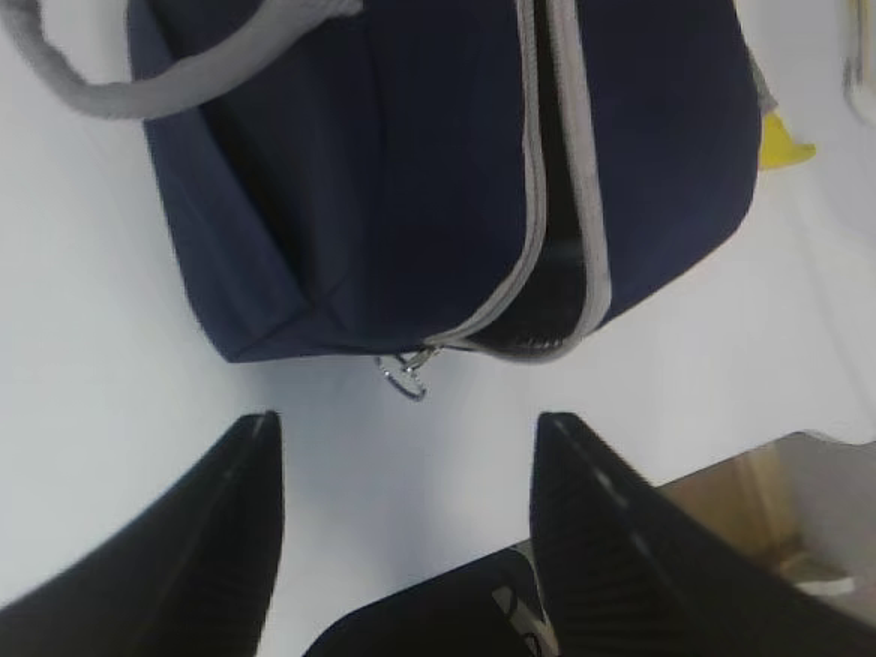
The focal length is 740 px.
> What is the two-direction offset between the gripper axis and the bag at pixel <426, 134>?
Right by 0.5 cm, then up by 3.9 cm.
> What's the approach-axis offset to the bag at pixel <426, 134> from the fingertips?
8.2 cm.
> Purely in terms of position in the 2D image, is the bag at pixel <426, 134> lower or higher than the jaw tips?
Higher.
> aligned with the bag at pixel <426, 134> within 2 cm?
No.
